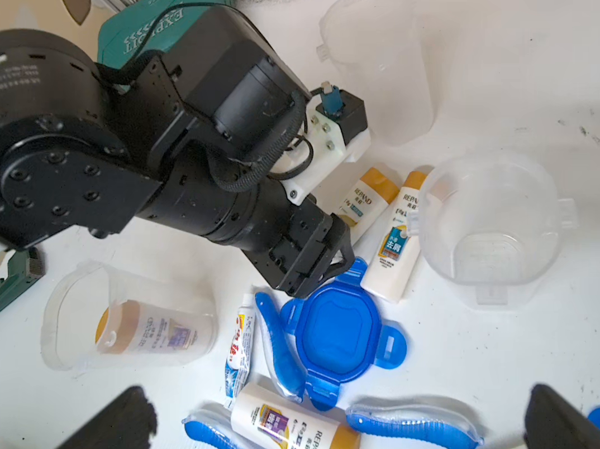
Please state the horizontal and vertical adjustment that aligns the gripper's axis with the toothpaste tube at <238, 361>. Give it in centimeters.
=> left: 9.8, then down: 22.7
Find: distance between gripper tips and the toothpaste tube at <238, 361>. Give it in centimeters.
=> 32.5
